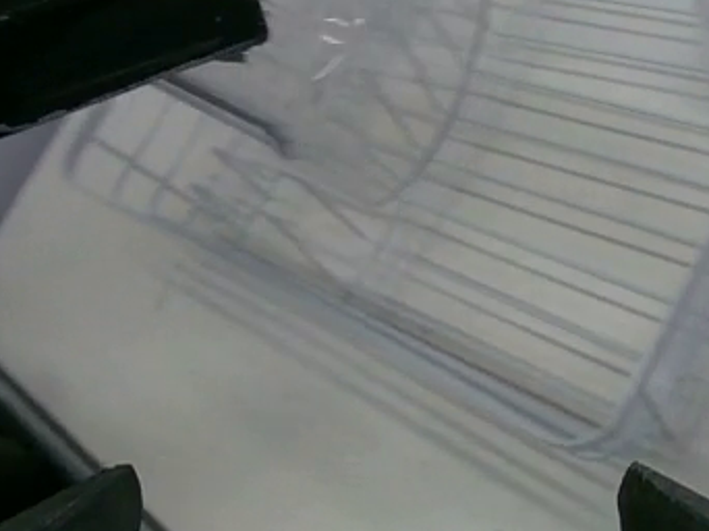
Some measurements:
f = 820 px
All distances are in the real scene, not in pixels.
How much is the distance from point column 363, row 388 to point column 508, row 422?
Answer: 9 centimetres
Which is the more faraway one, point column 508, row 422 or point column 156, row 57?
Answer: point column 508, row 422
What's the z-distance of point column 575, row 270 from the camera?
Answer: 42 centimetres
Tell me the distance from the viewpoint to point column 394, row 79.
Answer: 56 centimetres
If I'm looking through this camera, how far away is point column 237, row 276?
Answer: 56 centimetres
